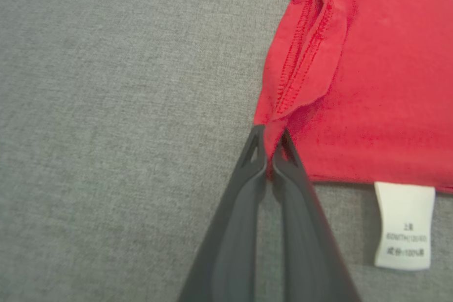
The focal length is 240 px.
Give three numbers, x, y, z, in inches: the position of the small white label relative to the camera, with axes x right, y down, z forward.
(2.5, 1.4, 4.0)
